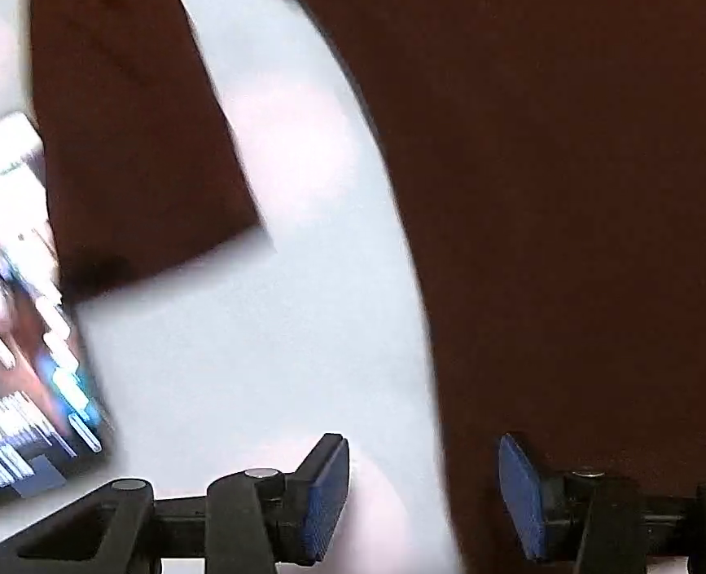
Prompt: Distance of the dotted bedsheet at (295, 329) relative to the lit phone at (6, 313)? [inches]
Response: approx. 4.5 inches

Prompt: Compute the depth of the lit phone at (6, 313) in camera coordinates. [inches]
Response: approx. 8.1 inches

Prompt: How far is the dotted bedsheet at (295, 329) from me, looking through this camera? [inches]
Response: approx. 8.4 inches

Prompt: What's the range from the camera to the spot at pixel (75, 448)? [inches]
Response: approx. 7.5 inches

